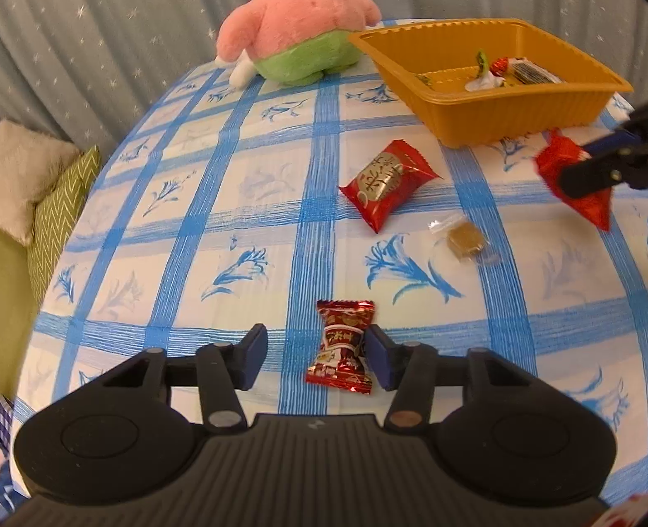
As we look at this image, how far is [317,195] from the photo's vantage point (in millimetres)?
245

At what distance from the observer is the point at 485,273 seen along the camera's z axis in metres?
0.18

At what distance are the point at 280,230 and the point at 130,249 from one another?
0.537 ft

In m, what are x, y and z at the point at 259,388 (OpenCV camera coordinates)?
(-0.038, 0.074, 0.170)

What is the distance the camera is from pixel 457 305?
17.1cm

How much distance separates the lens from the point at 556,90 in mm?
162

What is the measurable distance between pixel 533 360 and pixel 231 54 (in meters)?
0.40

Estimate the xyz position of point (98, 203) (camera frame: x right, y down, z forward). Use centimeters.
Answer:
(-30.9, -8.1, 33.5)

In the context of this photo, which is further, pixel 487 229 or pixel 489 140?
pixel 489 140

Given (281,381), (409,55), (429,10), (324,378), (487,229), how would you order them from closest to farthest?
(324,378), (281,381), (487,229), (409,55), (429,10)

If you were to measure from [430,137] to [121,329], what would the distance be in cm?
31.9

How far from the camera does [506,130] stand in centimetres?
22.1

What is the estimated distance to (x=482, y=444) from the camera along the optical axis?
4.9 centimetres

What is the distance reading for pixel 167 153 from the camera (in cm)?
35.1

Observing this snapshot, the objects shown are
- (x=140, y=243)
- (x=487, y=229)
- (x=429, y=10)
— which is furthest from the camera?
(x=429, y=10)

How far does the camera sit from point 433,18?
20.92 inches

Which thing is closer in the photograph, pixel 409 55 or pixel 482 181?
pixel 482 181

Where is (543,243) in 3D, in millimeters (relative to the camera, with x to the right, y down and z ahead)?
(153, -13, 176)

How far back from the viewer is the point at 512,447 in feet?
0.15

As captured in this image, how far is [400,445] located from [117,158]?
20.69 inches

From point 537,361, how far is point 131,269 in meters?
0.33

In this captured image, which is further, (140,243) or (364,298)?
(140,243)

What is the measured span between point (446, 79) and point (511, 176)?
17.9 cm
